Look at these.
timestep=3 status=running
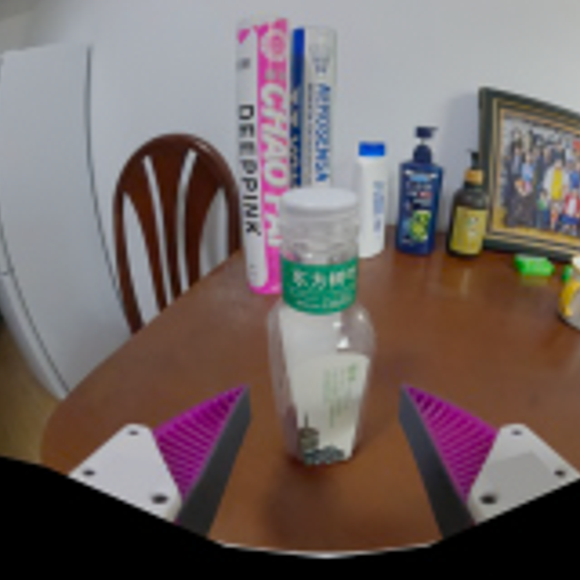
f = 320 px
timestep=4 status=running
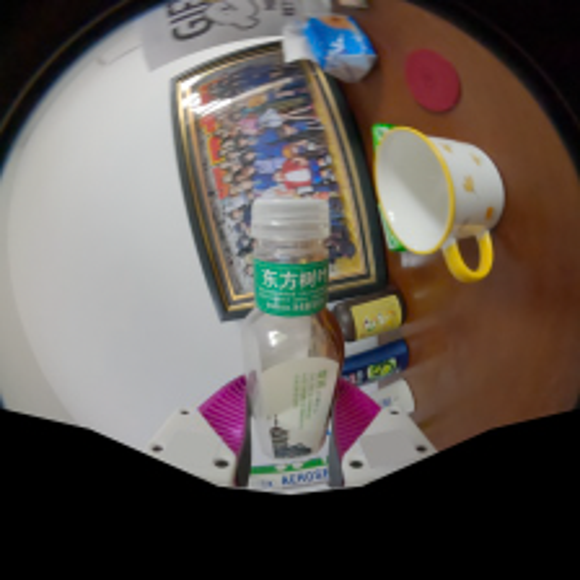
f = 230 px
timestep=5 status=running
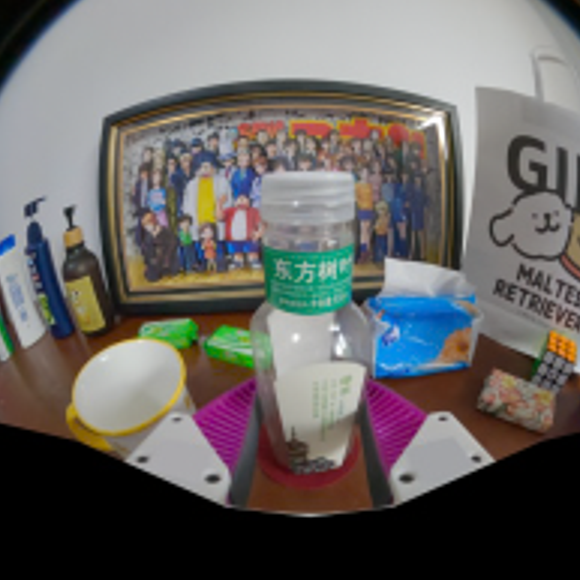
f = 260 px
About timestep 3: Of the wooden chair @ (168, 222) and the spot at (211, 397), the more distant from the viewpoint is the wooden chair @ (168, 222).
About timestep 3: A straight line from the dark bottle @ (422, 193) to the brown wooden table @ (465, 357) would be 298 mm long.
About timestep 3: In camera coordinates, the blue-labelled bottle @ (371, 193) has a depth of 488 mm.
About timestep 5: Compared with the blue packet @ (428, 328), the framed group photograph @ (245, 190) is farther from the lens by 105 mm.
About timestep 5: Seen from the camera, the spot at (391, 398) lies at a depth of 113 mm.
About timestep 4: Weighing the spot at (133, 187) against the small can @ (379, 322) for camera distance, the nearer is the small can @ (379, 322).
